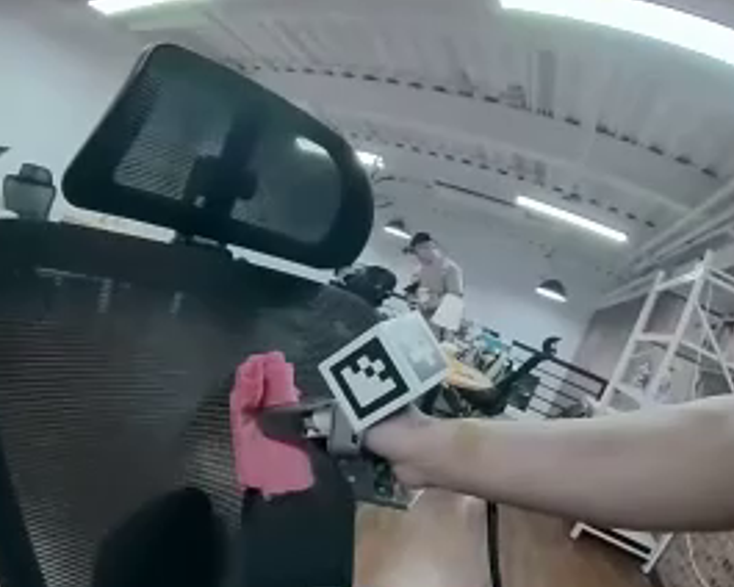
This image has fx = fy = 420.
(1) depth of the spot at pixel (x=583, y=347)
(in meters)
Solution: About 4.562 meters
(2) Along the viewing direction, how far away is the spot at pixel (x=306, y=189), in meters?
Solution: About 0.460 meters
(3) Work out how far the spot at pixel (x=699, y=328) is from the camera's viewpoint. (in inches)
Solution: About 91.1 inches
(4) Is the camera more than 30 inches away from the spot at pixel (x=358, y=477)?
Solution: No
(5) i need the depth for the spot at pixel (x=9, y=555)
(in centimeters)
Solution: About 19.6 centimeters
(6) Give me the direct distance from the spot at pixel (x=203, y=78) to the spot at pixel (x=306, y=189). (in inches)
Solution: About 6.1 inches
